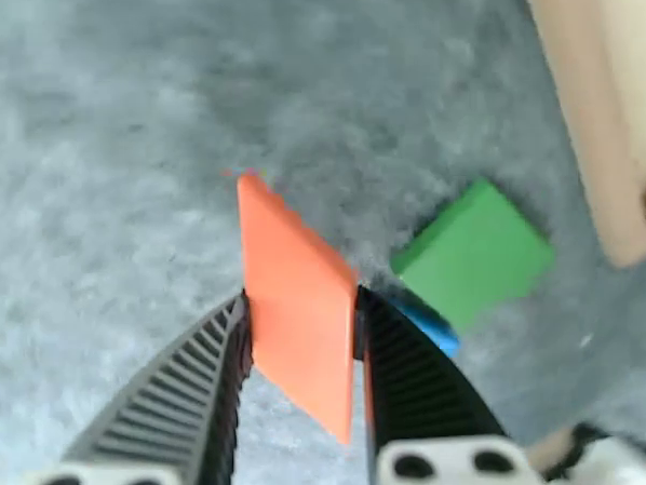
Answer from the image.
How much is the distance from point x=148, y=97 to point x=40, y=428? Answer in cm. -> About 12.7 cm
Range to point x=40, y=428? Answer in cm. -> About 17.0 cm
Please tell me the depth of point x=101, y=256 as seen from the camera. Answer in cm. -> About 13.9 cm
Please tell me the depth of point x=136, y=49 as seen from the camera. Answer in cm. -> About 11.4 cm
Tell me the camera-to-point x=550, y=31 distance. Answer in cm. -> About 11.4 cm
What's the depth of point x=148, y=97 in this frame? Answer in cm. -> About 11.9 cm
